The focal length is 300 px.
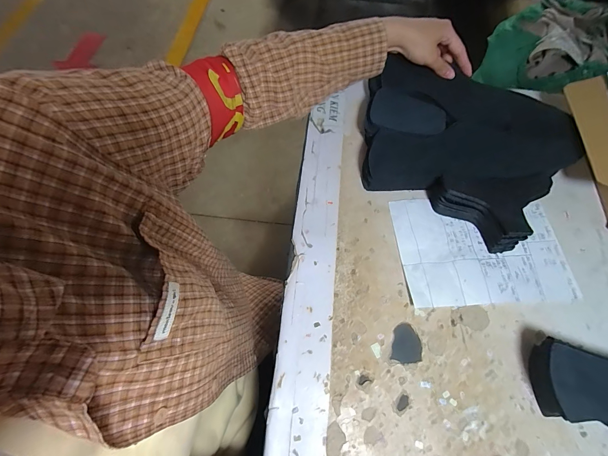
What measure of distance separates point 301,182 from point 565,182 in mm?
381

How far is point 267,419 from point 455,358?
214 millimetres

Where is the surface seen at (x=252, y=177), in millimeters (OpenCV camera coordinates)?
(-252, -251, 1488)

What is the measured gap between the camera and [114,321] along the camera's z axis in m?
0.181

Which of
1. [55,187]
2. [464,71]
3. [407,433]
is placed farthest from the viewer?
[464,71]

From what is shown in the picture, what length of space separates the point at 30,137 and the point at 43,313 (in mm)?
92

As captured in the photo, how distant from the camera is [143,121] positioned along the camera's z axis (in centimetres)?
22.4

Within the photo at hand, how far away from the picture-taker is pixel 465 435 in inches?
11.99

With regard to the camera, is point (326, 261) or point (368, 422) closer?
point (368, 422)

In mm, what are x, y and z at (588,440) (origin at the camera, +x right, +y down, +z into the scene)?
(290, 216, 307)

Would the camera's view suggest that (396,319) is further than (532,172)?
No

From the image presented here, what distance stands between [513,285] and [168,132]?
0.414 m

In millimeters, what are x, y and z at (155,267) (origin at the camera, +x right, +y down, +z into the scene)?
(-109, 29, 221)

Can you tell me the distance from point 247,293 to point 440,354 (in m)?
0.333

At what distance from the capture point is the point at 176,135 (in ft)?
0.849

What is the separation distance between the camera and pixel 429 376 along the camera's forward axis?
327 mm

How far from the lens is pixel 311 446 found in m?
0.300

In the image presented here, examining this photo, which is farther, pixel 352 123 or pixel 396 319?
pixel 352 123

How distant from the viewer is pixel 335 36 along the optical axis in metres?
0.366

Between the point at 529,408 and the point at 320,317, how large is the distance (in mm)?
237

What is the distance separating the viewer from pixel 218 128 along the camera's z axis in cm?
32.6

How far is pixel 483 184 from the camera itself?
1.243 feet

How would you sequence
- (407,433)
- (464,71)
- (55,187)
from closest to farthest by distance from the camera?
1. (55,187)
2. (407,433)
3. (464,71)
